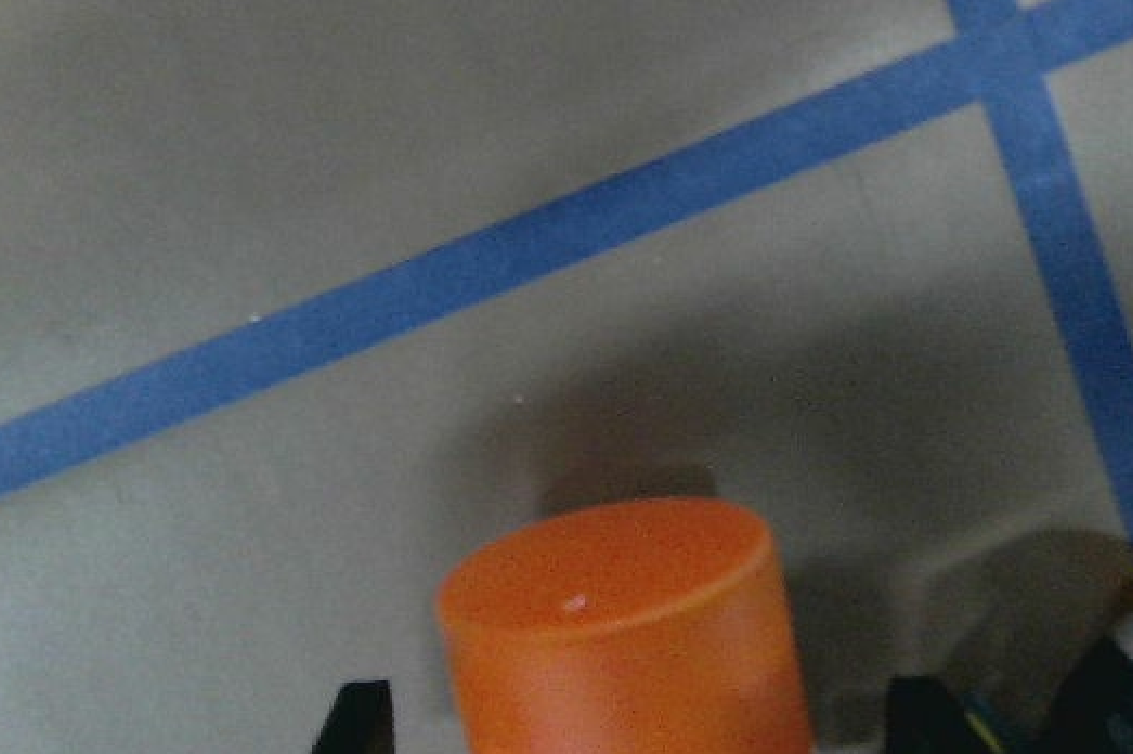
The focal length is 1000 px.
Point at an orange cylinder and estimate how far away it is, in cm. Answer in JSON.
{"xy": [620, 644], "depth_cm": 11.3}
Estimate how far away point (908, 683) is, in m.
0.145
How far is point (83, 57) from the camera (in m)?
0.146
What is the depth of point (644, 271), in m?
0.151
